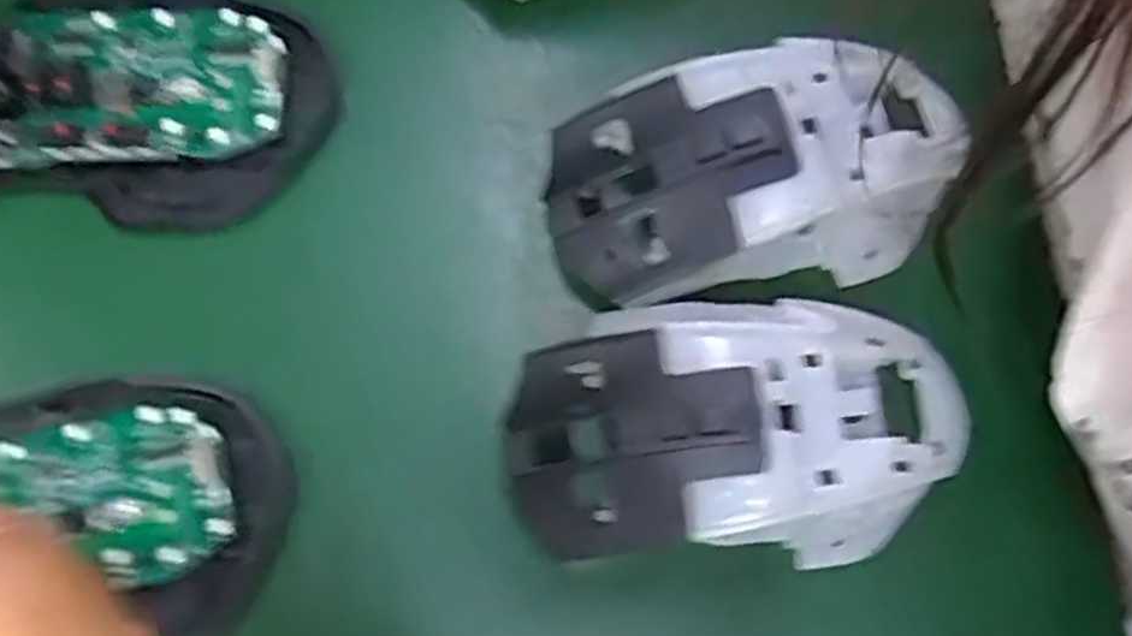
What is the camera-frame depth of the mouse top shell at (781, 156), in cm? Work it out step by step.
Opposite edges: (544, 189), (966, 151)
Physical span parallel to the image plane ≈ 11.0 cm
Span in the image = √((966 − 544)² + (189 − 151)²) = 424 px
Focal length ≈ 960 px
Distance = focal length × physical span ÷ span in the image = 960 × 11.0 ÷ 424 = 24.9 cm
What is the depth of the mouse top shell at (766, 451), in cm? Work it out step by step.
Opposite edges: (503, 434), (970, 434)
Physical span parallel to the image plane ≈ 11.3 cm
Span in the image = 970 − 503 = 467 px
Distance = focal length × physical span ÷ span in the image = 960 × 11.3 ÷ 467 = 23.2 cm
